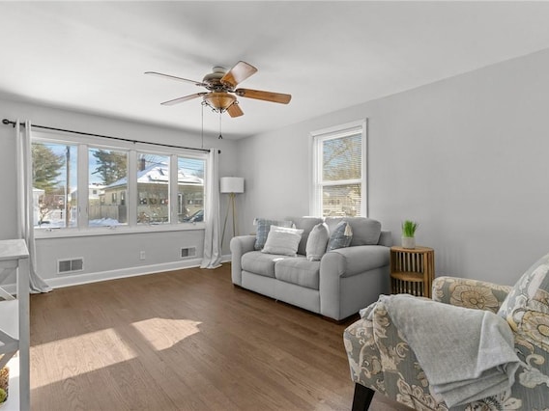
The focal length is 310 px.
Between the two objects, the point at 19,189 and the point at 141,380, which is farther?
the point at 19,189

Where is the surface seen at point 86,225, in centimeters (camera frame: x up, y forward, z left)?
(-29, 451, 271)

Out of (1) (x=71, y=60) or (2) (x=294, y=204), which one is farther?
(2) (x=294, y=204)

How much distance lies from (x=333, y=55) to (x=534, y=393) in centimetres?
257

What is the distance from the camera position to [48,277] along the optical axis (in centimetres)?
416

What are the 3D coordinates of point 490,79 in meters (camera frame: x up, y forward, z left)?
(1.19, 2.82, -2.04)

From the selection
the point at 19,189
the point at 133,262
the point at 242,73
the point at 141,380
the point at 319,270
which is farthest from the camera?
the point at 133,262

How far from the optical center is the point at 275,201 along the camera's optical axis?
5.20 m

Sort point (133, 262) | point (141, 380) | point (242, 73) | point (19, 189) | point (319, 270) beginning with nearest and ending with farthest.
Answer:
point (141, 380) → point (242, 73) → point (319, 270) → point (19, 189) → point (133, 262)

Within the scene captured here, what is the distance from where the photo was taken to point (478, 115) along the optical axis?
289 cm

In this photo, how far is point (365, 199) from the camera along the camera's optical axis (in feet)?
12.6

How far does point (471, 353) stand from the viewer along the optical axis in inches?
43.5

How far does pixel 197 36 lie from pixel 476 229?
9.94 ft

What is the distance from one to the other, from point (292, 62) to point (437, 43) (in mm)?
1208

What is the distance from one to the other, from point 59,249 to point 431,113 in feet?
16.3

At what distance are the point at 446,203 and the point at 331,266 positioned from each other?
56.5 inches

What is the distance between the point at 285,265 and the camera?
3294mm

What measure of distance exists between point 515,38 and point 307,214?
3.01m

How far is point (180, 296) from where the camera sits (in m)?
3.74

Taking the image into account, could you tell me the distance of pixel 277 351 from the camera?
2.31m

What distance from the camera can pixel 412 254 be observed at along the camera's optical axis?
3047mm

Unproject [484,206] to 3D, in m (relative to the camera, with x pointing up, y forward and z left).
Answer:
(-0.01, 2.86, -2.02)

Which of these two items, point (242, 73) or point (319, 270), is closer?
point (242, 73)
